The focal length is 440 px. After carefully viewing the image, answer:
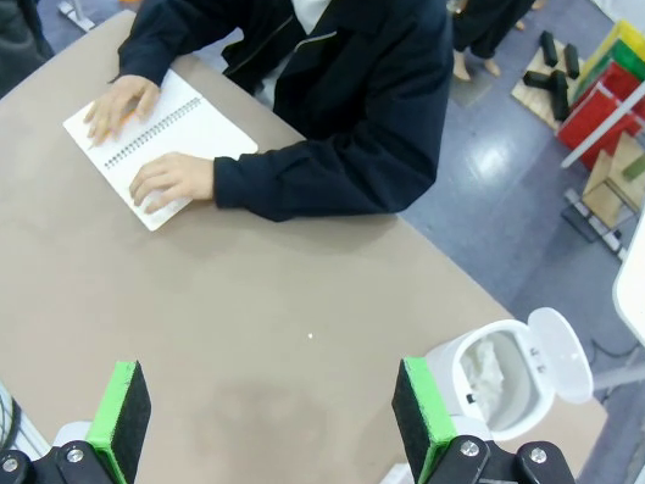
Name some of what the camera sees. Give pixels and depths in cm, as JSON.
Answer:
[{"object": "open round white bin", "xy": [526, 412], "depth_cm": 47.6}, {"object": "brown table", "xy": [287, 293], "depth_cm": 60.1}]

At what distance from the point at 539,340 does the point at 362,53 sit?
0.443m

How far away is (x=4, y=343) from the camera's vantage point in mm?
513

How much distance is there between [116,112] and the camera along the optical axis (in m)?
0.615

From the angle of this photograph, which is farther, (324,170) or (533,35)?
(533,35)

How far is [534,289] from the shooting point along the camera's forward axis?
166.2cm

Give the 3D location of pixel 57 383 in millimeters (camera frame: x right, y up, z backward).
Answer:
(-361, -189, -508)

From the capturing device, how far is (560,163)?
193.2 centimetres

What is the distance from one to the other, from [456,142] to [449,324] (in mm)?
1430

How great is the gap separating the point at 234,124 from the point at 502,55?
79.96 inches

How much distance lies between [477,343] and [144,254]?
1.533ft

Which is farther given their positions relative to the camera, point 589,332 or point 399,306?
point 589,332

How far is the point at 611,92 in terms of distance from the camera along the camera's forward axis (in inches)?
68.27

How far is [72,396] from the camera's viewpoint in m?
0.505

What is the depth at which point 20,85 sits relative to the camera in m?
0.674

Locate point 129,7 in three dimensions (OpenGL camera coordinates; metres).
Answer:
(-0.960, 1.200, -1.884)

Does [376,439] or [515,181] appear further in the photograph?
[515,181]

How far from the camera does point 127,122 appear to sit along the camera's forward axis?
0.667m
